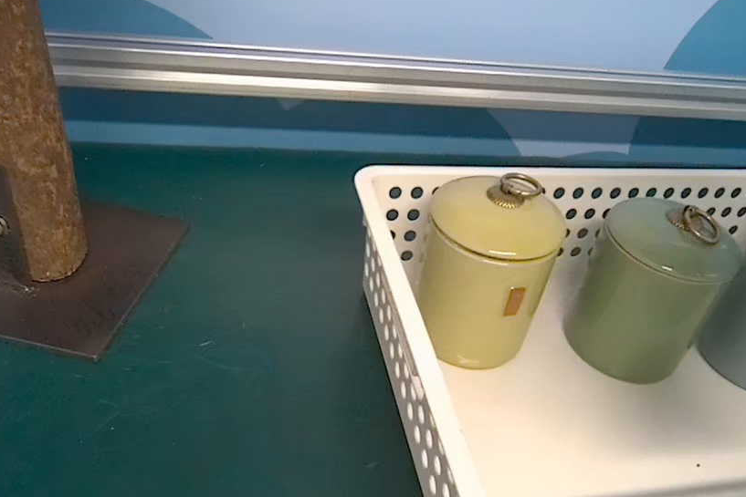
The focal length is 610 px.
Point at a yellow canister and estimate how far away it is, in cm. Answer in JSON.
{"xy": [497, 222], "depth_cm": 33.3}
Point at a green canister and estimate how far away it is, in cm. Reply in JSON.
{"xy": [667, 261], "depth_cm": 33.7}
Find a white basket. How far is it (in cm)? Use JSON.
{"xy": [600, 489], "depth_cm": 32.7}
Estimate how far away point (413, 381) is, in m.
0.304
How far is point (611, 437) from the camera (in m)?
0.353
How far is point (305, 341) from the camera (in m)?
0.378
